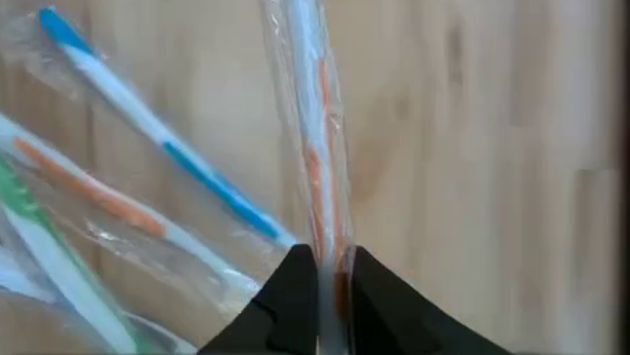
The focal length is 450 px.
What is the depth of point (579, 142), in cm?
28.2
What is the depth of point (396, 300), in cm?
7.6
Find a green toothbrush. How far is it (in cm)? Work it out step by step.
Location: (74, 278)
Edges: (48, 275), (75, 252)
Apparent size = sqrt((75 - 48)^2 + (275 - 252)^2) = 35 px
Real size: about 1.2 cm
Depth = focal length * real size / apparent size = 450 * 1.2 / 35 = 15.4 cm
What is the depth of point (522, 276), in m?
0.267
